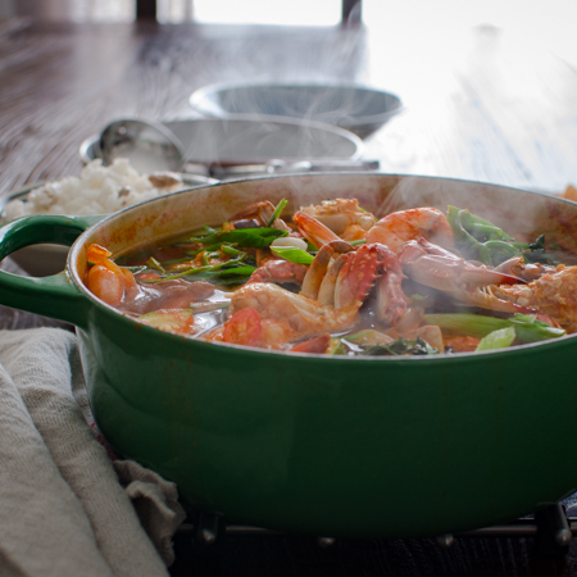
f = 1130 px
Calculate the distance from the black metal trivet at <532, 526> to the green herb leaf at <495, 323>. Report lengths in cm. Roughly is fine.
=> 9cm.
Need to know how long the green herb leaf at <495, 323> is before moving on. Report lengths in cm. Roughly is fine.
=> 6cm.
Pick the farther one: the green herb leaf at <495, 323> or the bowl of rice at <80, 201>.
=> The bowl of rice.
